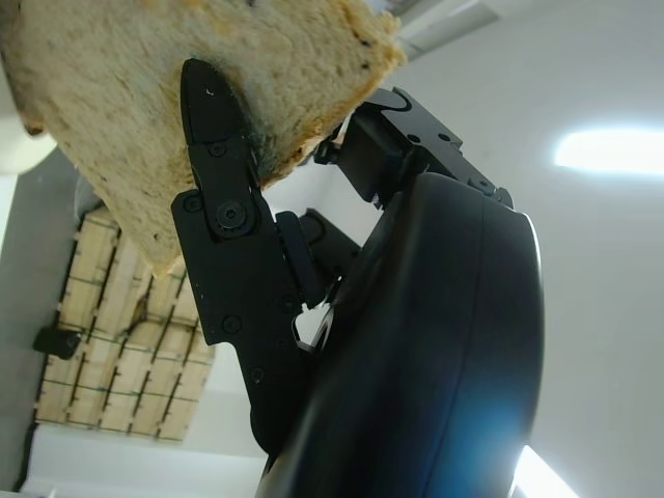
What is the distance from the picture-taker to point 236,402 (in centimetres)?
309.3

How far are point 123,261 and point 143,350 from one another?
0.835 meters

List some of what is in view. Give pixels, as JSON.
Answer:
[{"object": "bread", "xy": [135, 114]}]

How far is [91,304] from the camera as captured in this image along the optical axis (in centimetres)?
262.7

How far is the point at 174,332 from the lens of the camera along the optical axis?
297.8 cm

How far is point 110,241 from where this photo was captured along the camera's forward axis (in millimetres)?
2530

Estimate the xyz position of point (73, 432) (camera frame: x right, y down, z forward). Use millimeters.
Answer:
(-2267, 1722, 2783)

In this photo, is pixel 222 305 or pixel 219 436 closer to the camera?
pixel 222 305

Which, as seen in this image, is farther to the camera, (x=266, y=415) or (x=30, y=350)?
(x=30, y=350)

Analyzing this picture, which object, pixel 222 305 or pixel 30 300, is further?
pixel 30 300

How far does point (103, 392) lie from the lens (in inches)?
110.75

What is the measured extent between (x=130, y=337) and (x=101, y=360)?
0.307 m

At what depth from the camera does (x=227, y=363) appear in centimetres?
305.2

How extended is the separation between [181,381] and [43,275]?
146.2 cm

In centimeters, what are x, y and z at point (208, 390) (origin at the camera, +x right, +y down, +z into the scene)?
(-110.5, 143.4, 303.6)

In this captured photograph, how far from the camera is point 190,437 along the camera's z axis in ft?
9.821

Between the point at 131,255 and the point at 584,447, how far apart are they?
3.073 m

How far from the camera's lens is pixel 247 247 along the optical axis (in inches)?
2.98
